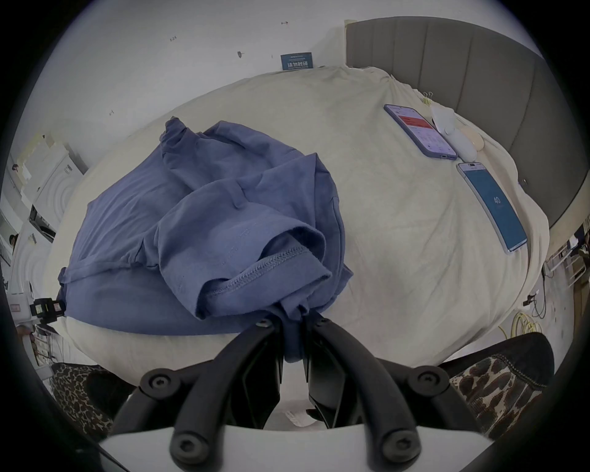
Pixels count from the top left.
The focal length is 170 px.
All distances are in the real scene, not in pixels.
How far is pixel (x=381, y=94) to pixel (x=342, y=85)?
0.119 metres.
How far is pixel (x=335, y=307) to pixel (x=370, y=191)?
0.121 metres.
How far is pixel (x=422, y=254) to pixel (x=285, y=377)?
0.156 metres.
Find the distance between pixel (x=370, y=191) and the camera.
0.169 metres.
